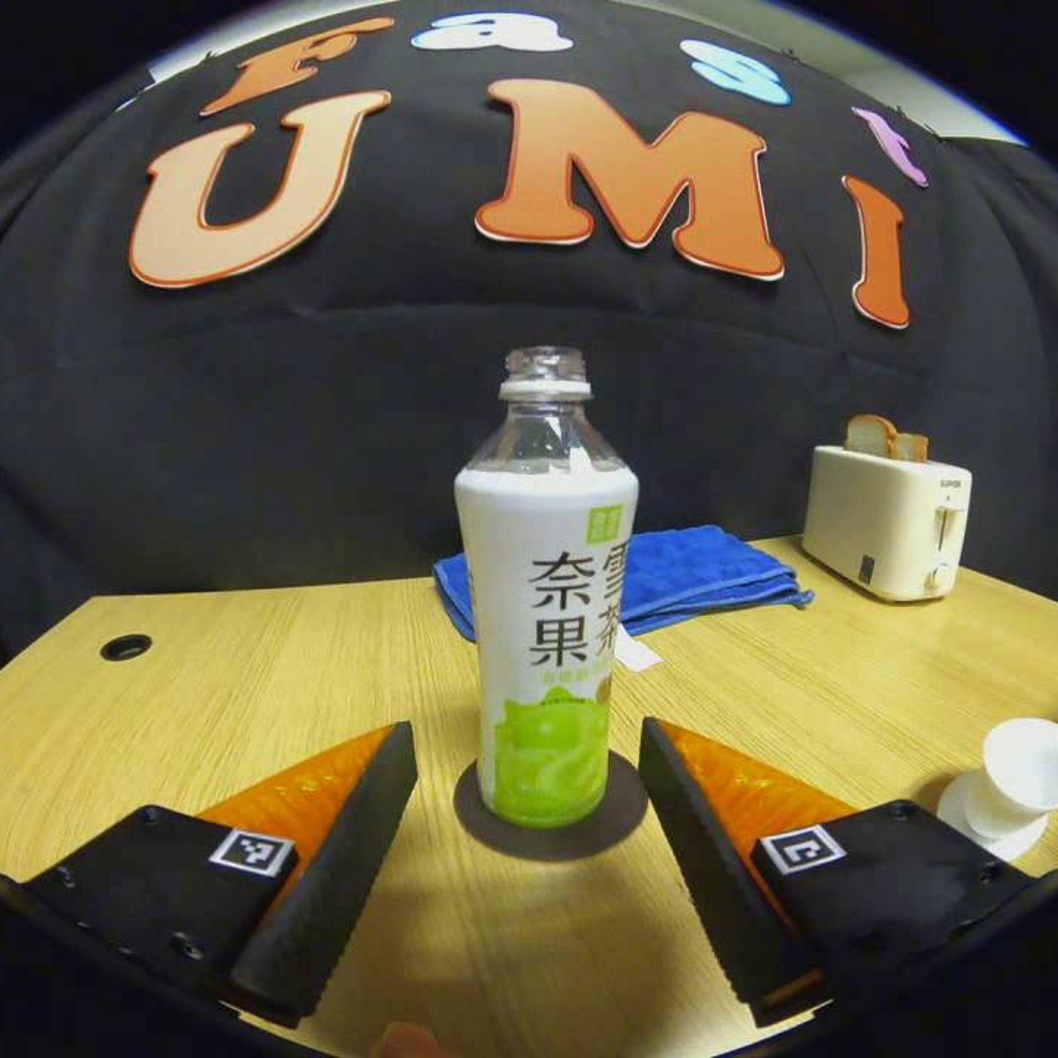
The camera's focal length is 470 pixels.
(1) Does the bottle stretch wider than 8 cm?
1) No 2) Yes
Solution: 1
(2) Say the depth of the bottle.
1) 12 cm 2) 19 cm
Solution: 1
